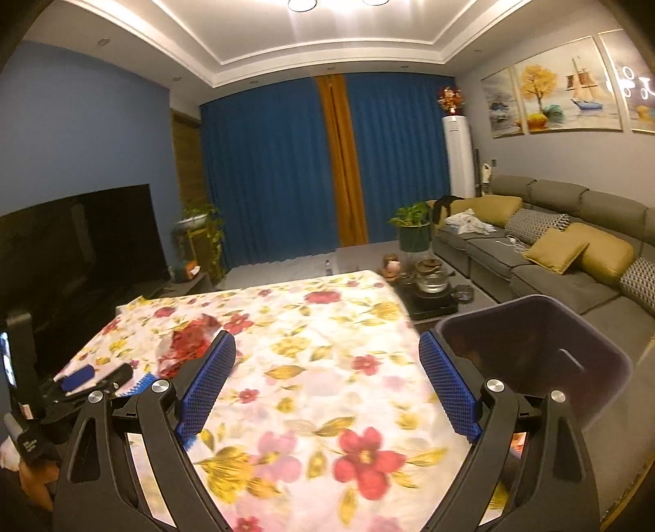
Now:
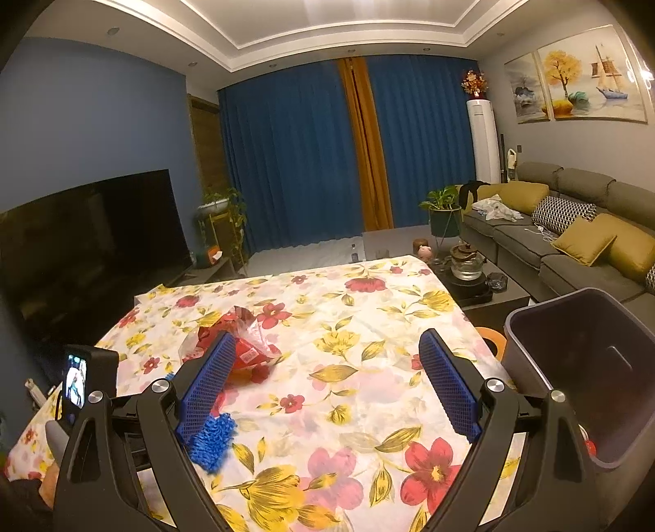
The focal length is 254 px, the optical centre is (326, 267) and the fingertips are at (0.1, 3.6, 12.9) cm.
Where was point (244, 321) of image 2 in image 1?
[211, 327]
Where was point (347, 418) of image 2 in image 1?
[292, 407]
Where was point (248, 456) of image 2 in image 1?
[210, 438]
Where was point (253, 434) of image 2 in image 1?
[215, 420]
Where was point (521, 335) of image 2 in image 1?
[457, 340]
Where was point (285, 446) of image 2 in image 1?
[240, 430]
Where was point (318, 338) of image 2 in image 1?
[275, 343]
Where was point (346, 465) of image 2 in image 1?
[288, 445]
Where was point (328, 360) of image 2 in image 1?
[281, 361]
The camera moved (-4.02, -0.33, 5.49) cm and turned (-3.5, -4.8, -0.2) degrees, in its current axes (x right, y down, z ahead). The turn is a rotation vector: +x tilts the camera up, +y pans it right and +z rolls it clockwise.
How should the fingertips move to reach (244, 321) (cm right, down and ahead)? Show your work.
Same point in image 1: (211, 327)
Lens distortion: too large to triangulate
Estimated depth ≈ 32.7 cm
Right of the camera ≈ -11.1 cm
Down from the camera ≈ 7.4 cm
Offset = (right, down, depth) − fingertips = (-11.1, 7.4, 32.7) − (0.1, 3.6, 12.9) = (-11.2, 3.8, 19.8) cm
Between the fingers? no
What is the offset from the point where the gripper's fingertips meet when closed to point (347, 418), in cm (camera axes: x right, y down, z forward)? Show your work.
Same point in image 1: (292, 407)
Lens distortion: too large to triangulate
Estimated depth ≈ 22.8 cm
Right of the camera ≈ 2.2 cm
Down from the camera ≈ 15.6 cm
Offset = (right, down, depth) − fingertips = (2.2, 15.6, 22.8) − (0.1, 3.6, 12.9) = (2.1, 12.0, 9.9) cm
Between the fingers? no
